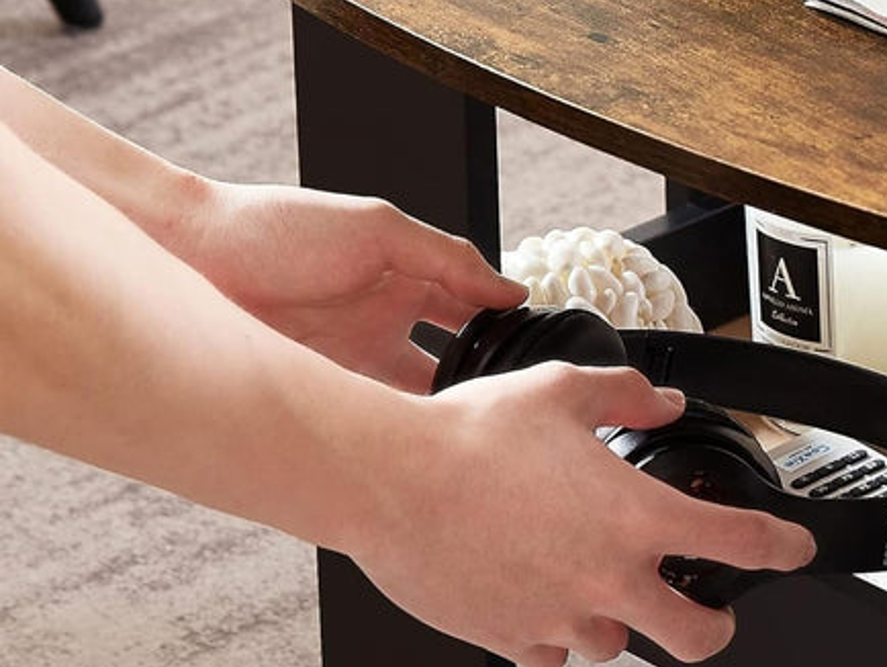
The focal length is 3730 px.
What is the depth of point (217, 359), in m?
0.981
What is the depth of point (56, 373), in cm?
96.4
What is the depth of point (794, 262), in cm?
148.7
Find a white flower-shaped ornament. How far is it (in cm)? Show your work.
Position in the image: (601, 279)
Opposite edges: (505, 252), (697, 318)
Apparent span = sqrt((697 - 505)**2 + (318 - 252)**2) = 203 px
Physical span ~ 7.7 cm
Depth = focal length * physical span / apparent span = 3730 * 7.7 / 203 = 141.5 cm
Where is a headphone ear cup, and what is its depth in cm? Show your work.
Position in the image: (528, 342)
Opposite edges: (440, 359), (616, 332)
Apparent span = sqrt((616 - 440)**2 + (359 - 332)**2) = 178 px
Physical span ~ 5.5 cm
Depth = focal length * physical span / apparent span = 3730 * 5.5 / 178 = 115.3 cm
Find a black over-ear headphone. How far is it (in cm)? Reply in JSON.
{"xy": [744, 459], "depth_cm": 112.7}
